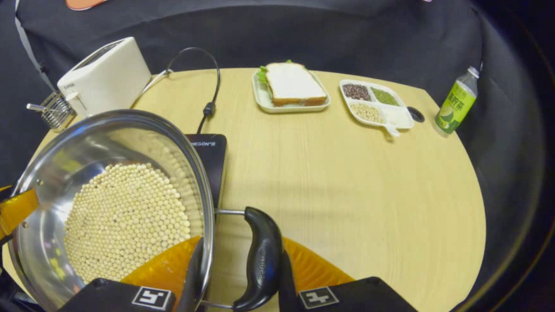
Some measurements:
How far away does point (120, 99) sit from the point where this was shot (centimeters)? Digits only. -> 33.2
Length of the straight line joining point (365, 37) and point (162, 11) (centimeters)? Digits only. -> 61.4
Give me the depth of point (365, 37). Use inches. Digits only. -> 20.1
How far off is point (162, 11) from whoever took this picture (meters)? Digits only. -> 0.381
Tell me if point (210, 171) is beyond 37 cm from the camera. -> no
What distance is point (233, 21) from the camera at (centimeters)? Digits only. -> 46.1
